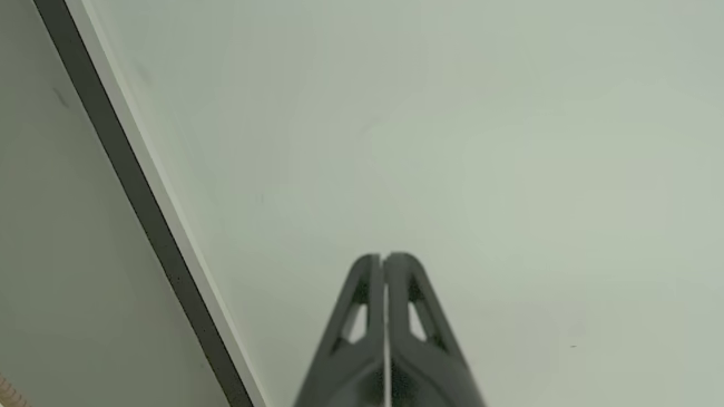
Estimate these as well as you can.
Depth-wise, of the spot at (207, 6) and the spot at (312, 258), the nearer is the spot at (207, 6).
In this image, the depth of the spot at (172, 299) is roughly 85cm.
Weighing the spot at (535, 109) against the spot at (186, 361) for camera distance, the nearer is the spot at (535, 109).
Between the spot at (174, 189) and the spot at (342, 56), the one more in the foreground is the spot at (342, 56).
